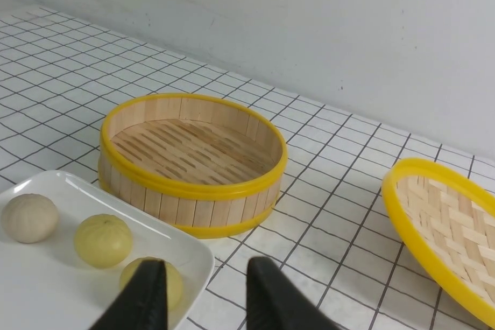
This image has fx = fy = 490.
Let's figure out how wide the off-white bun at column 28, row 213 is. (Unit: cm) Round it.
Just about 5cm.
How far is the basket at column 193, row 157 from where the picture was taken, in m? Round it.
0.60m.
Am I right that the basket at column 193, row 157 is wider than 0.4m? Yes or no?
No.
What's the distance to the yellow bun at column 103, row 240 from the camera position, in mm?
It's 450mm away.
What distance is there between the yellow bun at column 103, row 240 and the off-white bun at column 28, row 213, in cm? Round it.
Around 8cm, point to point.
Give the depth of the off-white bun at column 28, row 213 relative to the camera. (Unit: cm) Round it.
Roughly 47cm.
